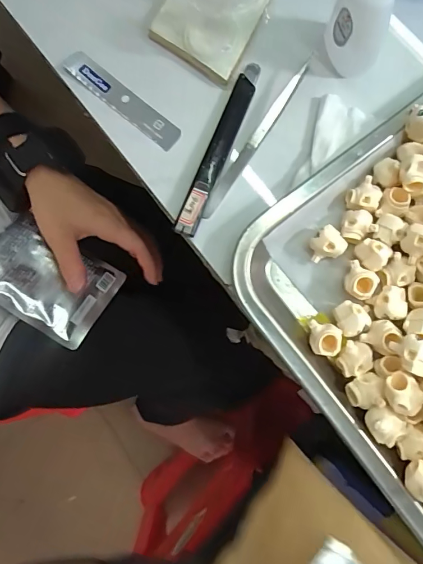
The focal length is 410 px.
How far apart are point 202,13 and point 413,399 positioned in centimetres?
28.7

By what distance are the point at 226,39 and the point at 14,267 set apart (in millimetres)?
303

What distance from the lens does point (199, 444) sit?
764mm

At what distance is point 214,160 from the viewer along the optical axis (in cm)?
27.0

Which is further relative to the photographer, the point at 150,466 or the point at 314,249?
the point at 150,466

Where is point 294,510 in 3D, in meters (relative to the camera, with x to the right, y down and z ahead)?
(0.066, 0.174, 0.333)

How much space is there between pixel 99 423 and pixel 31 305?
2.229 ft

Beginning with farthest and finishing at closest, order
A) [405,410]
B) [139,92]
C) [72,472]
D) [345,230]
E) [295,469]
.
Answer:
[72,472] → [295,469] → [139,92] → [345,230] → [405,410]

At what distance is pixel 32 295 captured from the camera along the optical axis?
43.3 centimetres

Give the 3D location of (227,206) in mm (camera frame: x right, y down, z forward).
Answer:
(11, -51, 272)

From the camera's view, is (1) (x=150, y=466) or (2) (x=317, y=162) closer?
(2) (x=317, y=162)

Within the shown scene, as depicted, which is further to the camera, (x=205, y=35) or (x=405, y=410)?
(x=205, y=35)

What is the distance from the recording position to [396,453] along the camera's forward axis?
0.245m

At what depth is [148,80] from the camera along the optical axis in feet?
0.930

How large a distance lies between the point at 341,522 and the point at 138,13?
1.287 feet

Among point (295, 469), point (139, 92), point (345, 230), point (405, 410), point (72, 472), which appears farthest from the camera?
point (72, 472)

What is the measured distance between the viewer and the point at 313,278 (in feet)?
0.873

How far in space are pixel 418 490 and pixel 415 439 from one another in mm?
26

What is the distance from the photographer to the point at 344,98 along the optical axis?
273 mm

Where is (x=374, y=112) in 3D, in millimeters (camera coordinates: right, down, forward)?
(117, -121, 274)

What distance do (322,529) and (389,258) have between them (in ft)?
0.675

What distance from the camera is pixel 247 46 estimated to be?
0.276 meters

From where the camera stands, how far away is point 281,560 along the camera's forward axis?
1.095ft
